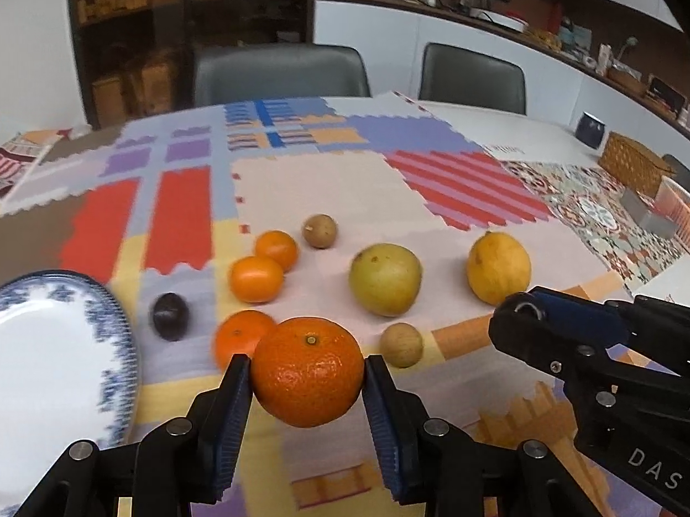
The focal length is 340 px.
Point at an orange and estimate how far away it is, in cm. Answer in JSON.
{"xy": [306, 369], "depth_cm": 10.3}
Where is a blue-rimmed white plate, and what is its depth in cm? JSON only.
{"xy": [38, 369], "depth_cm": 17.9}
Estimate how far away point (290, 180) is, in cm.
36.4
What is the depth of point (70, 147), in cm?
46.8
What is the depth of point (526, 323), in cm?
12.1
